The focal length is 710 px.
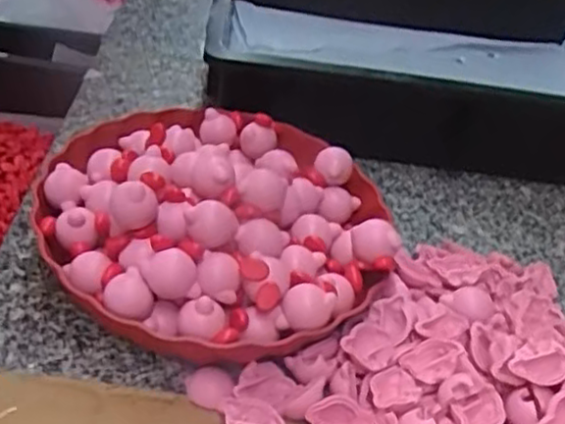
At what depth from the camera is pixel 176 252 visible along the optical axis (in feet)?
1.333

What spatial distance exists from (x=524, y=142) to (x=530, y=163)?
25 millimetres

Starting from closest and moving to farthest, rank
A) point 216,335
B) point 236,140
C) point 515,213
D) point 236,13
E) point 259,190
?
point 216,335, point 259,190, point 236,140, point 515,213, point 236,13

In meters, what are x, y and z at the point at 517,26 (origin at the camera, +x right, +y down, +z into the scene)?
(0.262, -0.208, 0.817)

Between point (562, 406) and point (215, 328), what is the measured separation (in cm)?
19.3

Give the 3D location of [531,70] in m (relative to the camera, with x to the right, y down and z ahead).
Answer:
(0.275, -0.158, 0.812)

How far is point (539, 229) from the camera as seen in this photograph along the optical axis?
605mm

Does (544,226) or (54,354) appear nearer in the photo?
(54,354)

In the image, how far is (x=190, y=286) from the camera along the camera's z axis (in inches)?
16.08

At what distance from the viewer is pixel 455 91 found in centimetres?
58.1

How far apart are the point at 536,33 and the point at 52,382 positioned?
661 mm

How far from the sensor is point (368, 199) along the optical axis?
522 mm

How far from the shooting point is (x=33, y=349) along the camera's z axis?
0.426 m

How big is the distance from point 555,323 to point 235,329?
213 mm

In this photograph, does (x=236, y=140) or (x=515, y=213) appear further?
(x=515, y=213)

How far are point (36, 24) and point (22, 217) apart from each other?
2.105 ft

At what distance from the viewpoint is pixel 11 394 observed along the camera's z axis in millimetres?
392

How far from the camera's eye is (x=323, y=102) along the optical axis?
586 mm

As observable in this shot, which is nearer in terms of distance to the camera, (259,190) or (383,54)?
(259,190)

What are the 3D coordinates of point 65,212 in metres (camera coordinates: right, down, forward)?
(-0.137, 0.000, 0.442)

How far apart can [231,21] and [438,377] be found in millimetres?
414

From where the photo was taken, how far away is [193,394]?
41.5 cm

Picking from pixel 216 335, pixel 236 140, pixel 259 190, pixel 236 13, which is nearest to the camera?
pixel 216 335
